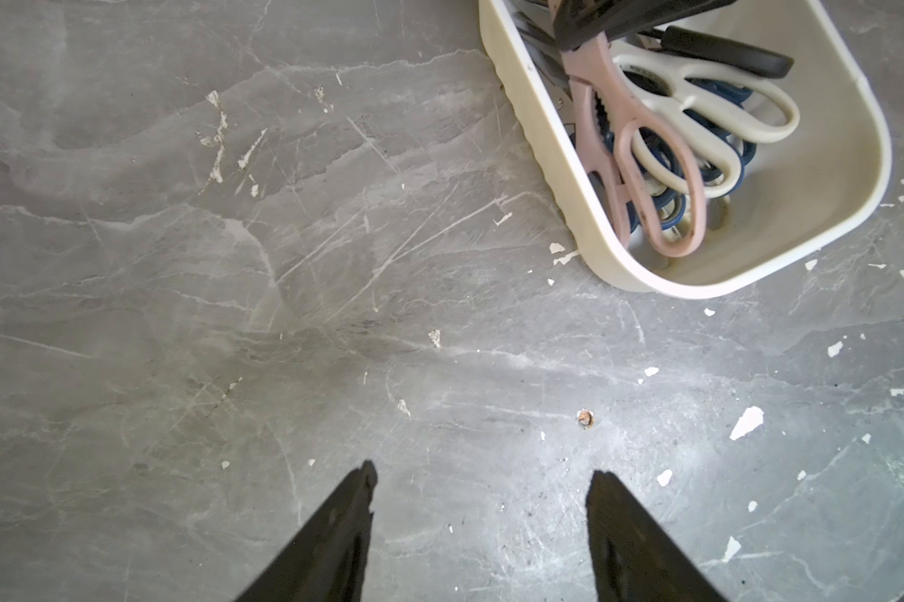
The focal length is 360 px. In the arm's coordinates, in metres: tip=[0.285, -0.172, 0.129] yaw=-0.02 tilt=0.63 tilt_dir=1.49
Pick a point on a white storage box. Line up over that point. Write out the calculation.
White storage box: at (814, 186)
Spot straight below the gripper: (466, 415)
Error right in the picture ≈ 0.195 m
Error up in the picture ≈ 0.121 m
Picture right, in the arm's axes = (cos(yaw), sin(yaw)) = (cos(-0.02), sin(-0.02)) = (1.000, -0.020)
Picture up, in the arm's axes = (-sin(yaw), cos(yaw)) = (0.020, 1.000)
Move = error right × picture right + error up × picture up = 0.195 × (1.000, -0.020) + 0.121 × (0.020, 1.000) = (0.197, 0.117) m
New position = tip + move = (0.285, -0.172) + (0.197, 0.117) = (0.482, -0.055) m
Length of the move = √(0.197² + 0.117²) = 0.229 m
Lined up before moving (within 0.02 m)? 0.229 ≥ 0.02, so no
